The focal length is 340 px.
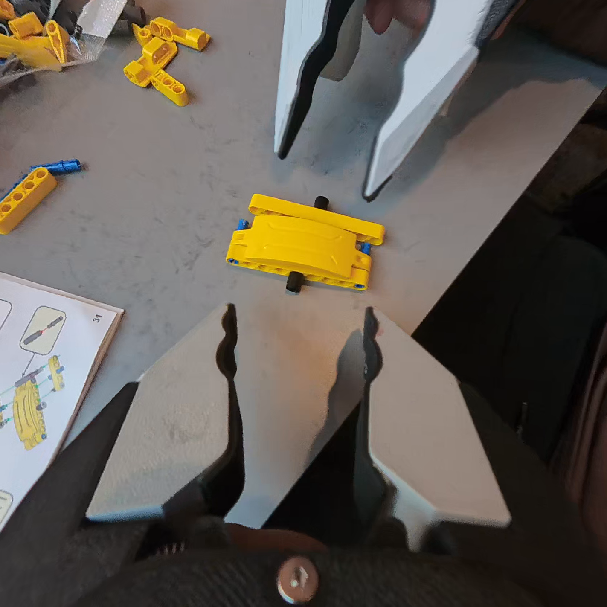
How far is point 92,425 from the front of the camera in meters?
0.076

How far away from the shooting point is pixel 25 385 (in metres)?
0.151

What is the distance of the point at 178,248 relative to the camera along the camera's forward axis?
0.593 feet

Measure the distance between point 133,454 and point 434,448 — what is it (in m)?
0.064

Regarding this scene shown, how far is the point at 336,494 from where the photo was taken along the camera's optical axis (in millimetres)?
142

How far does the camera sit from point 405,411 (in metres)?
0.081

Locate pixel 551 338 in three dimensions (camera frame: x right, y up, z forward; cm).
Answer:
(18.9, -2.8, 26.1)

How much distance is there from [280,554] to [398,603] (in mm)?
18

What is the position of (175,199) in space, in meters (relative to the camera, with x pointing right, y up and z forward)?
(-0.068, 0.054, 0.191)

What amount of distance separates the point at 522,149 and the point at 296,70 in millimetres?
141

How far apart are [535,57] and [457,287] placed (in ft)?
0.497

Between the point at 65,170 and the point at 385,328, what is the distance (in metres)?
0.188

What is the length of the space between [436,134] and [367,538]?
21.9 cm

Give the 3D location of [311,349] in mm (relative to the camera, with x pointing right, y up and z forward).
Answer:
(4, -23, 165)

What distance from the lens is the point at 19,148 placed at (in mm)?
197

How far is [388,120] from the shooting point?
154 mm

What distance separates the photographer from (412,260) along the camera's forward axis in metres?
0.185

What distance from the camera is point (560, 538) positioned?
5.5cm
